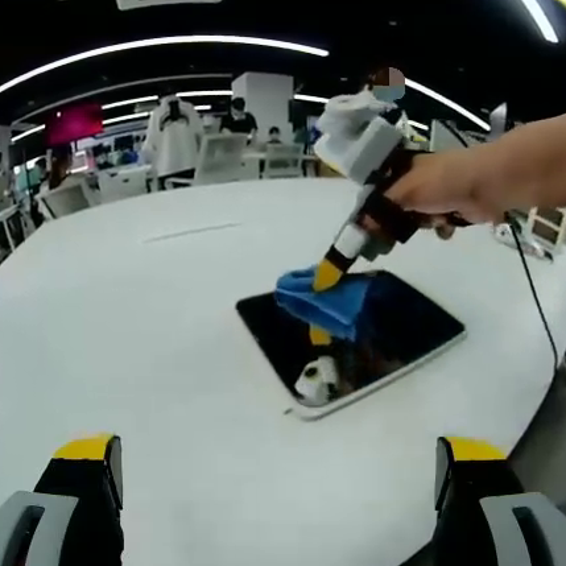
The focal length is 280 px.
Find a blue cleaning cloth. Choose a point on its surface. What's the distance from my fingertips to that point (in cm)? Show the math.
Where the fingertips would meet: pixel (265, 424), depth ≈ 12.4 cm
Blue cleaning cloth: pixel (333, 309), depth ≈ 28.4 cm
Forward = object depth - fingertip depth = 28.4 - 12.4 = 16.0 cm
Right of the fingertips ≈ 6.7 cm
Down from the fingertips ≈ -5.7 cm
Distance = sqrt(forward^2 + right^2 + down^2) = sqrt(16.0^2 + 6.7^2 + (-5.7)^2) = 18.3 cm
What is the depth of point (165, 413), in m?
0.198
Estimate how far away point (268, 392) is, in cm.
22.0
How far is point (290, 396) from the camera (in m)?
0.210
